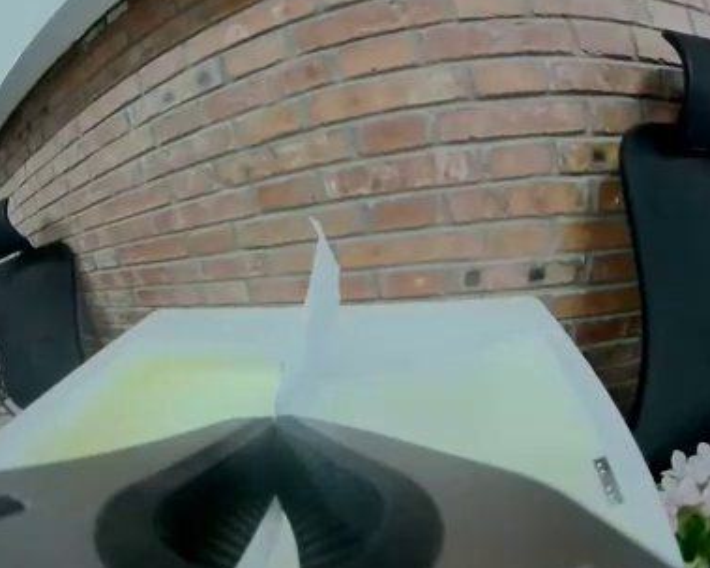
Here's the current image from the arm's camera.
Could you estimate how far the spot at pixel 207,141 is from the camera? Answer: The depth is 16.5 inches.
the depth at the spot at pixel 257,122? Answer: Depth: 15.9 inches.
For this image, determine the depth of the spot at pixel 57,235. Answer: It's about 21.3 inches away.
How far is the spot at pixel 251,59 from me, looking through this camera? Answer: 14.1 inches.
